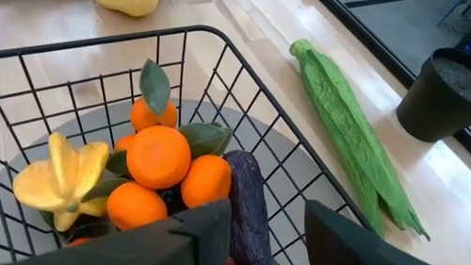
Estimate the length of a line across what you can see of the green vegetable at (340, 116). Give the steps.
True size ≈ 29.8 cm
Endpoints: (301, 39), (396, 225)
Apparent size = √((396 - 301)² + (225 - 39)²) = 209 px
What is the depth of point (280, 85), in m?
0.46
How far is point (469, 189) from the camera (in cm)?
44.8
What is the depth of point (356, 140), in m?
0.37
